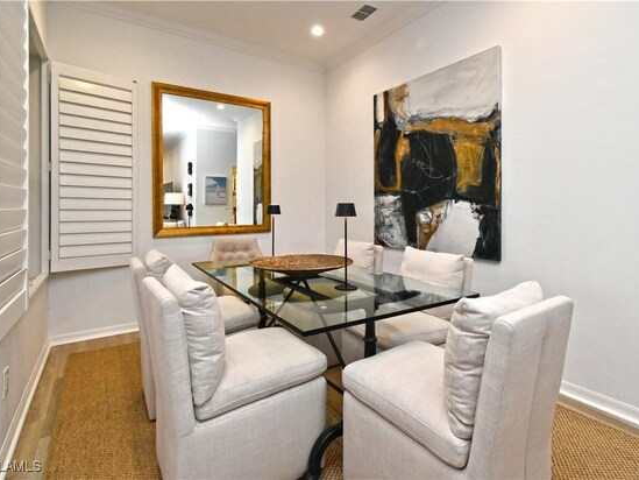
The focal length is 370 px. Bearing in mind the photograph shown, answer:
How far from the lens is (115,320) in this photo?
3.63m

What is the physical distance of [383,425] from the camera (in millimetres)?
1375

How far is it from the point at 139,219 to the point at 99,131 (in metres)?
0.85

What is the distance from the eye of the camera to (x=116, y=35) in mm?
3557

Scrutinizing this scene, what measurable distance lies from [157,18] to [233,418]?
12.4 ft

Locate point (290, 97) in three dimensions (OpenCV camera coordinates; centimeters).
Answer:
(-35, -174, 455)

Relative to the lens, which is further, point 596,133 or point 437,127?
point 437,127

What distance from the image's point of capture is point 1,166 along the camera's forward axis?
1676 millimetres

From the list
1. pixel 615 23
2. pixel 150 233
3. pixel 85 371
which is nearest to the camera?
pixel 615 23

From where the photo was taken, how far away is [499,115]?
2677 millimetres

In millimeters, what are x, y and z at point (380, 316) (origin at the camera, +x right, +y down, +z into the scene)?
(279, 349, 1686)

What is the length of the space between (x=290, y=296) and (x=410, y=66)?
257cm

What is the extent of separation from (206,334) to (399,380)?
0.75 m

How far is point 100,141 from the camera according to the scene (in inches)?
133

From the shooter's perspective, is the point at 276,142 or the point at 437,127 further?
the point at 276,142

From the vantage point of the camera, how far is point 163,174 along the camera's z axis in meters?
3.75

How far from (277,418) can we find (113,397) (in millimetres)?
1439

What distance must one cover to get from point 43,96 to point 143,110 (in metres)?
0.78

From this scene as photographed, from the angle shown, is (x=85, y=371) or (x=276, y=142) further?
(x=276, y=142)

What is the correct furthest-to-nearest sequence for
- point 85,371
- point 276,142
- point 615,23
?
point 276,142
point 85,371
point 615,23

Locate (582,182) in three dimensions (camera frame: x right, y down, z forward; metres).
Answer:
(1.63, -0.36, 2.22)

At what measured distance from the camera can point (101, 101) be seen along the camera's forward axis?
3365mm

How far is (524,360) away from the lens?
107 centimetres
